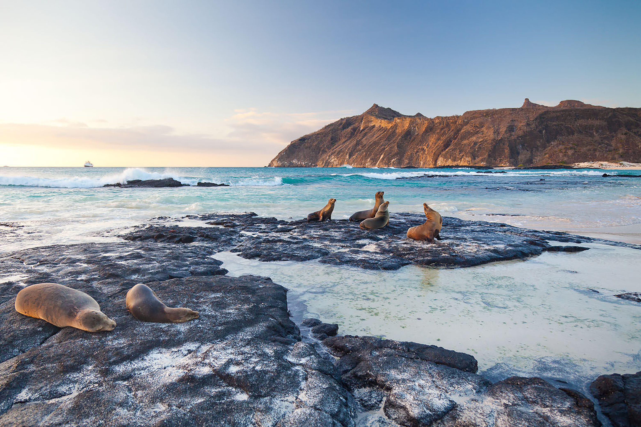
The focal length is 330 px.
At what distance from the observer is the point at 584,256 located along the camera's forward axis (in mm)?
6355

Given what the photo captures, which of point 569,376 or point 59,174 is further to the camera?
point 59,174

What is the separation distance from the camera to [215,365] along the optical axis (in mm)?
2533

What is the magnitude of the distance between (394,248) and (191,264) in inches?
155

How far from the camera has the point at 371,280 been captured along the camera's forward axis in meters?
5.07

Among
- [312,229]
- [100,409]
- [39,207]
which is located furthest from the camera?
[39,207]

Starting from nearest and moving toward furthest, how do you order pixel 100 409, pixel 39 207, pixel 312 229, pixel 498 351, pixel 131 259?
pixel 100 409
pixel 498 351
pixel 131 259
pixel 312 229
pixel 39 207

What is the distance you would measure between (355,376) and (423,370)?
53 centimetres

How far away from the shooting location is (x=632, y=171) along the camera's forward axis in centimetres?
6425

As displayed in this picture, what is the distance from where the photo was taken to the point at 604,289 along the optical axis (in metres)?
4.55

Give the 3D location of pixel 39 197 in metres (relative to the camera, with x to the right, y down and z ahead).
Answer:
(-16.77, -0.94, 19.94)

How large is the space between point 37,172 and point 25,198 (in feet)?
221

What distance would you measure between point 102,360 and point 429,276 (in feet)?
14.2

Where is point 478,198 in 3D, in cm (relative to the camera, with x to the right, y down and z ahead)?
(957, -88, 2022)

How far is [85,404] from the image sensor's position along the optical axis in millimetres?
2084

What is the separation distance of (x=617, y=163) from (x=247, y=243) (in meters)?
100.0

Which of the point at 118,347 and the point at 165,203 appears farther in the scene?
the point at 165,203

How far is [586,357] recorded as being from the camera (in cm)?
290

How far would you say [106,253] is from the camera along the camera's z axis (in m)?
6.26

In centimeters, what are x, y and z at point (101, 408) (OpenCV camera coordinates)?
(-134, 120, 205)

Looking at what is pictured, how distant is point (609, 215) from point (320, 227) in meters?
10.7

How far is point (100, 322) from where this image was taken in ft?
9.99

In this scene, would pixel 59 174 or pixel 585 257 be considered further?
pixel 59 174
